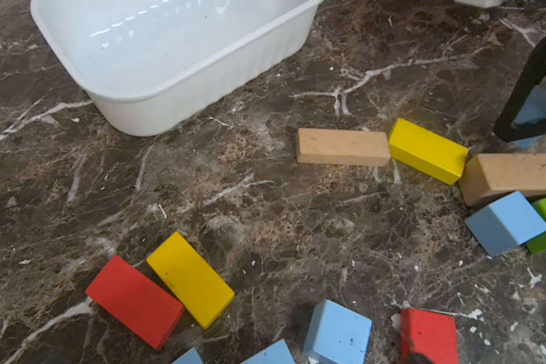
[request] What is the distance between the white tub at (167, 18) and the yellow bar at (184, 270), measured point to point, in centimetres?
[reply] 25.1
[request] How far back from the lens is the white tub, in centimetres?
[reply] 35.3
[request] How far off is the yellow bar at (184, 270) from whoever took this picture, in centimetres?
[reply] 22.9
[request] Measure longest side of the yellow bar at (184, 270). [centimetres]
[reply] 6.0
